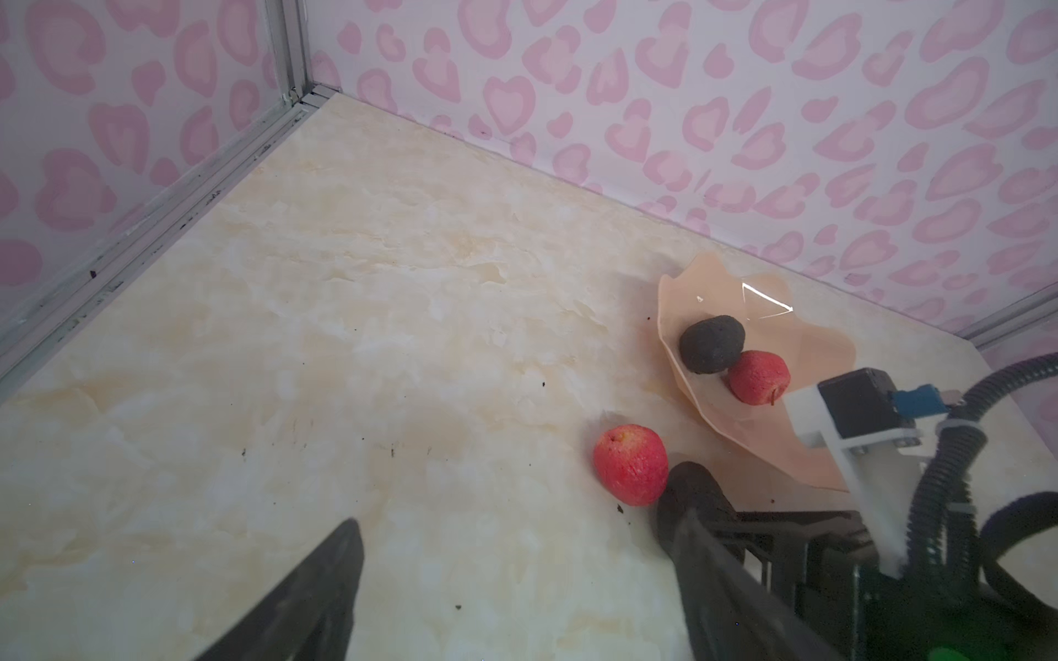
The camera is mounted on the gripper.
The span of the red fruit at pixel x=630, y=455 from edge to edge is 53 millimeters.
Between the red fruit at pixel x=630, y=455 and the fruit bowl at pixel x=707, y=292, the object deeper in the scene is the fruit bowl.
